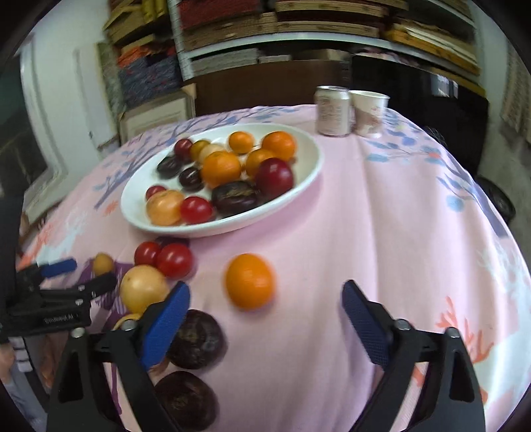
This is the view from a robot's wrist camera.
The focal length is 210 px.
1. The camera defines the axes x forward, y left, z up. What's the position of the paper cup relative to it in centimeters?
(27.2, -17.6, 21.0)
